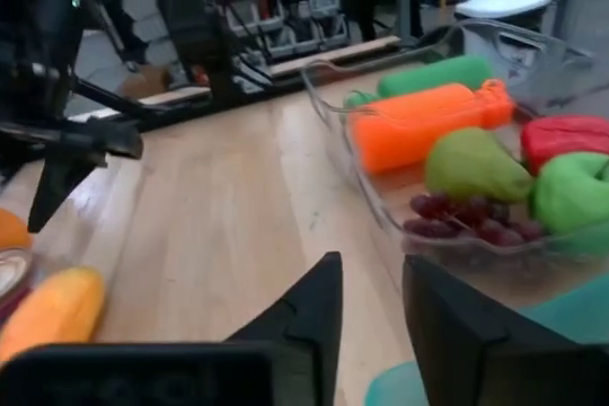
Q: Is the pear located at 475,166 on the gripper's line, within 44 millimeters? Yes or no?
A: no
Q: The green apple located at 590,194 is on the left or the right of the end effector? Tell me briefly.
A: Easy: right.
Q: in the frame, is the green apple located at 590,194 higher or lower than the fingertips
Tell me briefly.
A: In the frame, the green apple located at 590,194 appears higher than the fingertips.
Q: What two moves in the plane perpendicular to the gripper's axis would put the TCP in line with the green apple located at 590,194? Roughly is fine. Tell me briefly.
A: Move the gripper 163 millimeters right and 24 millimeters down.
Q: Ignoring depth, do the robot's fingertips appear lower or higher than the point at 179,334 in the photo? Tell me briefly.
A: The robot's fingertips are higher in the photo.
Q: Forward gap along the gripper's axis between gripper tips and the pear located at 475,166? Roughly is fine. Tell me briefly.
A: Something like 188 millimeters.
